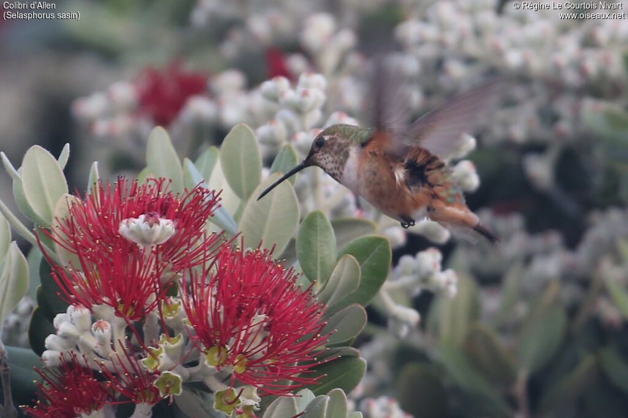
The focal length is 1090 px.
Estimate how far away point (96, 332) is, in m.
0.29
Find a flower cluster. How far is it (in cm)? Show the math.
Position in the image: (174, 331)
Opposite edges: (53, 270), (319, 350)
Size in pixels = √((319 − 53)² + (350 − 270)²) = 278 px
Real size ≈ 7.5 cm
Distance from the camera = focal length × real size ÷ size in pixels = 1090 × 7.5 ÷ 278 = 29.4 cm
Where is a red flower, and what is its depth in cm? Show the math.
Position in the image: (138, 209)
Opposite edges: (59, 224), (211, 214)
Size in pixels = √((211 − 59)² + (224 − 214)²) = 152 px
Real size ≈ 4.2 cm
Distance from the camera = focal length × real size ÷ size in pixels = 1090 × 4.2 ÷ 152 = 30.1 cm
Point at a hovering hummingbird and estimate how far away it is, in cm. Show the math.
Position in the image: (402, 156)
Opposite edges: (257, 198), (457, 149)
Size in pixels = √((457 − 257)² + (198 − 149)²) = 206 px
Real size ≈ 6.9 cm
Distance from the camera = focal length × real size ÷ size in pixels = 1090 × 6.9 ÷ 206 = 36.5 cm
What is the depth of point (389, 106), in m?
0.36
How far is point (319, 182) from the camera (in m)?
0.37
